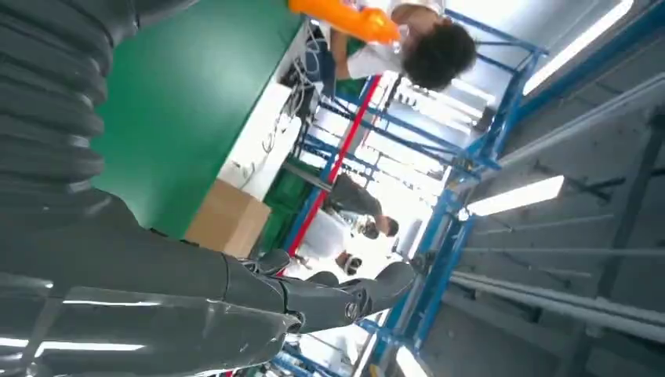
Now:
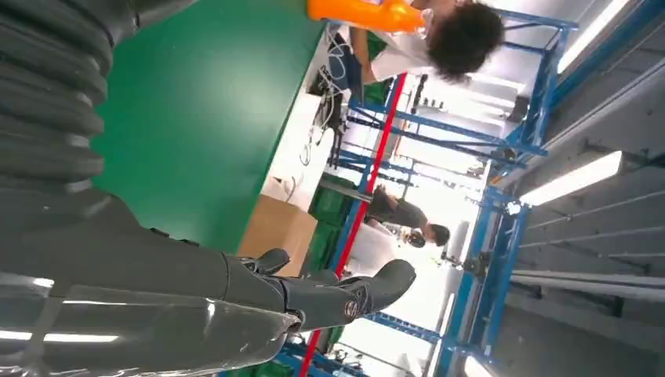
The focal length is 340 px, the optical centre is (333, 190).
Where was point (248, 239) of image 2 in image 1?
[199, 220]
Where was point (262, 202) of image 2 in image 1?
[216, 186]
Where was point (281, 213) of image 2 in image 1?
[234, 199]
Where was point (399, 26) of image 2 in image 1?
[375, 36]
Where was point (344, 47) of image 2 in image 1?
[321, 43]
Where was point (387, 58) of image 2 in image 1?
[364, 58]
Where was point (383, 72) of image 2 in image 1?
[357, 71]
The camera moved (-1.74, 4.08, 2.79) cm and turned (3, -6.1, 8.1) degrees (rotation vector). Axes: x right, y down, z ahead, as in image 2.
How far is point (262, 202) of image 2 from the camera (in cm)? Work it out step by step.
Same point in image 1: (216, 186)
Lens distortion: small
Without the rotation = (216, 186) rotated by (-3, 6.1, -8.1) degrees = (257, 217)
Parallax in y = 217 - 202 = 15 px
Pixels from centre = 217 - 190 = 27 px
Depth = (focal length × move down - pixels from centre × move ahead) / parallax = (340 × 4.08 - 27 × 2.79) / 15 = (1387.2 - 75.33) / 15 = 1311.87 / 15 = 87.5 cm
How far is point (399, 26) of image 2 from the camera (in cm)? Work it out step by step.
Same point in image 1: (375, 36)
Lens distortion: small
Without the rotation = (375, 36) rotated by (-3, 6.1, -8.1) degrees = (390, 48)
Parallax in y = 48 - 26 = 22 px
Pixels from centre = 48 - 190 = -142 px
Depth = (focal length × move down - pixels from centre × move ahead) / parallax = (340 × 4.08 - (-142) × 2.79) / 22 = (1387.2 - (-396.18)) / 22 = 1783.38 / 22 = 81.1 cm
